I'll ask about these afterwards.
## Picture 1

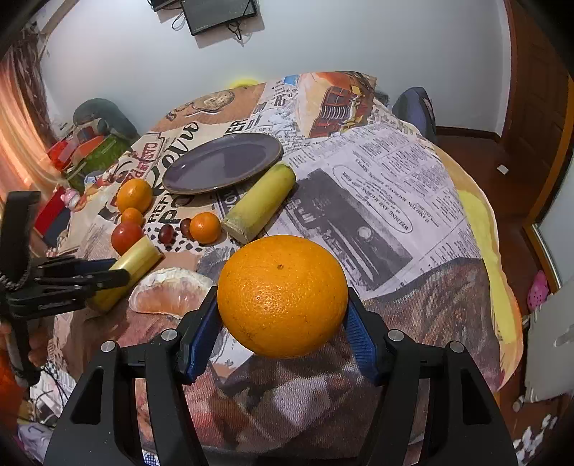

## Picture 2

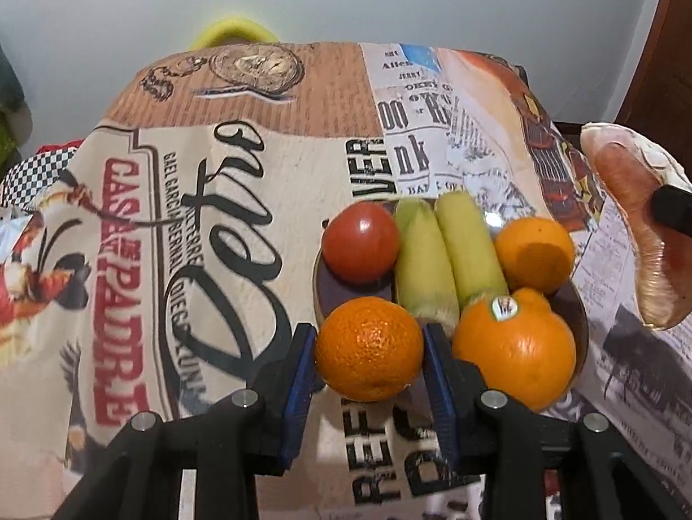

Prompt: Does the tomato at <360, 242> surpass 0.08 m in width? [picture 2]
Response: No

